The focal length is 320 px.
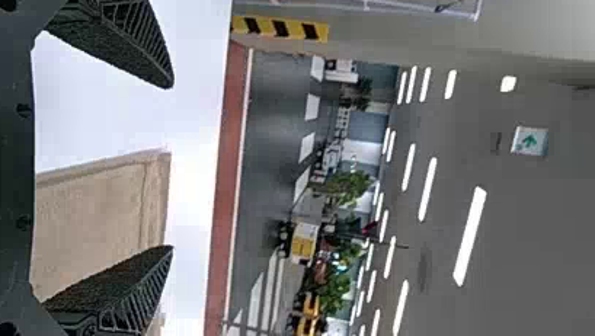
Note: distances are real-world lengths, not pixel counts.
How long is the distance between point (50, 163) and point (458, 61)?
7.953 ft

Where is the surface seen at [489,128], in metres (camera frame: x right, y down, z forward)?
(2.417, -0.495, 3.927)

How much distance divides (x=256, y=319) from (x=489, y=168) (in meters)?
4.099

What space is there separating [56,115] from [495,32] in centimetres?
211.3

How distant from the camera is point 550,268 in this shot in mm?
2435

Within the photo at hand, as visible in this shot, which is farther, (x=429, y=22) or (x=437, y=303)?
(x=437, y=303)

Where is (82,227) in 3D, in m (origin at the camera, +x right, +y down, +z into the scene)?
(-0.215, 0.060, 0.313)

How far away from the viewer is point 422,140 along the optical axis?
7498 mm

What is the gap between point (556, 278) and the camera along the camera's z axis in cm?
235.0

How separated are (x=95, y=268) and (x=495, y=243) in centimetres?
383.2

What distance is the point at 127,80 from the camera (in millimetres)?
343

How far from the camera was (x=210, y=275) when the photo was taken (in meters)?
2.930

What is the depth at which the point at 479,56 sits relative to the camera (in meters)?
1.905

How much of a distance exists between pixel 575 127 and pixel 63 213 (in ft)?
10.421

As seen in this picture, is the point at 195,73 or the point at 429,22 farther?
the point at 429,22

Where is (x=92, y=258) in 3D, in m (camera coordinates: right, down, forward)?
(-0.217, 0.096, 0.332)

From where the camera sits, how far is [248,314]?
455.5 centimetres

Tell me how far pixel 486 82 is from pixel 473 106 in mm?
466

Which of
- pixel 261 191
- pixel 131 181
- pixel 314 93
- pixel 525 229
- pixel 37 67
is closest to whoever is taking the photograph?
pixel 37 67

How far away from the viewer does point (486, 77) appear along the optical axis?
4.263m

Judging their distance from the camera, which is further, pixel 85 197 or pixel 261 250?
pixel 261 250

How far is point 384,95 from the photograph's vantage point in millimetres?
12369

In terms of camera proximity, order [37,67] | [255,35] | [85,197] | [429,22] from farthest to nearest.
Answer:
[255,35] > [429,22] > [85,197] > [37,67]
